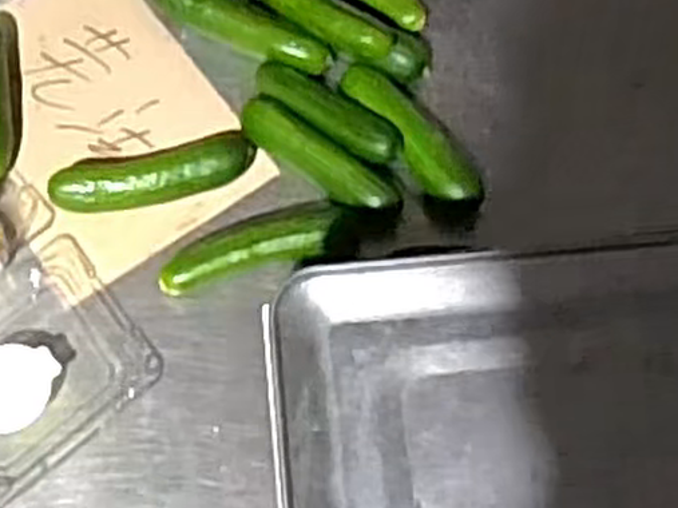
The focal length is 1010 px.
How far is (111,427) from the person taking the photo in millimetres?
590

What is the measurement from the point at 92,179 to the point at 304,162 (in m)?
0.136

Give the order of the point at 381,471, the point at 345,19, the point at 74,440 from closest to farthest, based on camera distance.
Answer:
1. the point at 381,471
2. the point at 74,440
3. the point at 345,19

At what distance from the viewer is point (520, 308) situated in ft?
1.687

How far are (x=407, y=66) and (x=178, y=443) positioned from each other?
288 mm

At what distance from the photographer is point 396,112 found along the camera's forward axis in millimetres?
662

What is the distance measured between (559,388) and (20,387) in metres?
0.301

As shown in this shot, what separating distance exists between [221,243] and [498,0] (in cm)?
27.0

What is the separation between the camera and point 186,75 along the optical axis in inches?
27.38

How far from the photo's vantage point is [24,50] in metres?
0.699

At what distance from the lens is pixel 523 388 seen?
0.502 m

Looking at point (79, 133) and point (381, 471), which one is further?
point (79, 133)

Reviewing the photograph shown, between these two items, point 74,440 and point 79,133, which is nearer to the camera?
point 74,440

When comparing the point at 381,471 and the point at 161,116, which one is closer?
the point at 381,471

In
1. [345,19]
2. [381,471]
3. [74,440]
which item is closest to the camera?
[381,471]

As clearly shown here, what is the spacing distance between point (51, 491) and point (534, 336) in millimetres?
284

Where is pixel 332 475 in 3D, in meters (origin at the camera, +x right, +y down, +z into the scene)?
(-0.003, 0.104, 0.480)

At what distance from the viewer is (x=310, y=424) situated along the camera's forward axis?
1.593 ft

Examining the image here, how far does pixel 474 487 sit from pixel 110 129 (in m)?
0.349

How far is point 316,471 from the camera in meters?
0.478

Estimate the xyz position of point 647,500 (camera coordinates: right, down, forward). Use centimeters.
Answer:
(14.1, 11.3, 48.4)

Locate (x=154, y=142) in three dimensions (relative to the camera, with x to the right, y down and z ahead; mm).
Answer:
(-124, -75, 674)

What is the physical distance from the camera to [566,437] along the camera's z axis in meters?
0.494
